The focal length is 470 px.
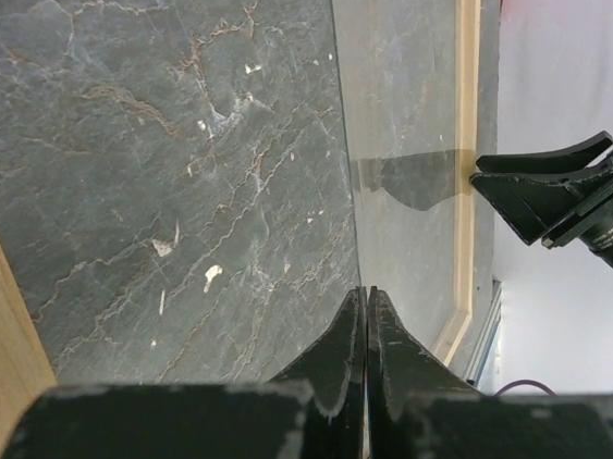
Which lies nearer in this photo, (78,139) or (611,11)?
(78,139)

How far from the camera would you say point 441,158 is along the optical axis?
0.389m

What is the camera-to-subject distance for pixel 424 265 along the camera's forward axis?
0.383 meters

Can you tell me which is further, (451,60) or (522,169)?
(522,169)

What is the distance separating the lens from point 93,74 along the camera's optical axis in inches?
5.11

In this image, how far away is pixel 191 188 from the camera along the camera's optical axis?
0.162m

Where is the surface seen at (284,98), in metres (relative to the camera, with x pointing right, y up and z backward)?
(-0.008, 0.054, -0.198)

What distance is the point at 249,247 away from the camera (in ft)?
0.626

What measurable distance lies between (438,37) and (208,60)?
9.64 inches

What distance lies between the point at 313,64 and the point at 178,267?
110 millimetres

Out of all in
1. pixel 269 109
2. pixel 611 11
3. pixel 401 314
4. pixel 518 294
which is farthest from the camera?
pixel 518 294

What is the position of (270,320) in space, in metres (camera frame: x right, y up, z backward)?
(-0.015, -0.039, -0.208)

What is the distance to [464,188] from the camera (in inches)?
17.16

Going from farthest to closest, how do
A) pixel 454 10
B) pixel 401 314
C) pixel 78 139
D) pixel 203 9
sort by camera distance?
pixel 454 10, pixel 401 314, pixel 203 9, pixel 78 139

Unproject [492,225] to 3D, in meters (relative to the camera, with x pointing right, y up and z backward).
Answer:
(0.256, 0.006, -0.620)

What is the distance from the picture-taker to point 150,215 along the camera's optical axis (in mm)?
150

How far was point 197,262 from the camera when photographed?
16.8 cm

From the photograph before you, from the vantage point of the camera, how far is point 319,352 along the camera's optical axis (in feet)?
0.305

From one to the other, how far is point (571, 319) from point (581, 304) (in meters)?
0.035

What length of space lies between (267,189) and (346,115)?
0.243 ft

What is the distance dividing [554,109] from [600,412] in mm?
650

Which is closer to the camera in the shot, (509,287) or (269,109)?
(269,109)

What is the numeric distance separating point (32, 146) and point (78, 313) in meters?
0.044
